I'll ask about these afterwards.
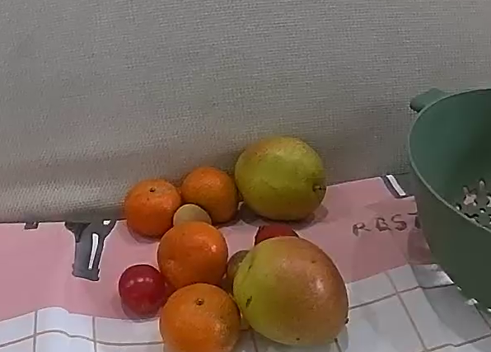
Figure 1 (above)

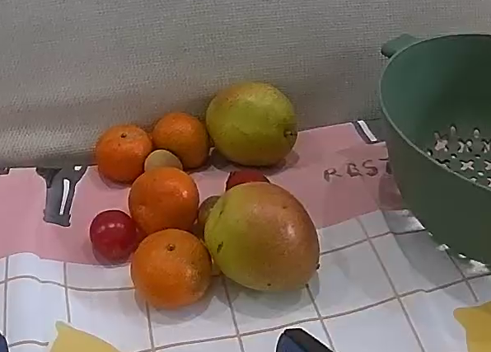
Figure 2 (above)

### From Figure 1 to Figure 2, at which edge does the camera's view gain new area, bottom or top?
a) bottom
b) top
a

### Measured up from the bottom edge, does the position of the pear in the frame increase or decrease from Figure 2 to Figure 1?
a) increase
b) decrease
b

